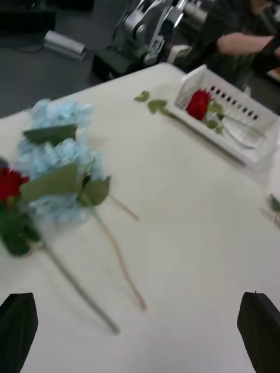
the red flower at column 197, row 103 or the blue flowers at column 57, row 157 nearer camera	The blue flowers
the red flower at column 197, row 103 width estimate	2.4 inches
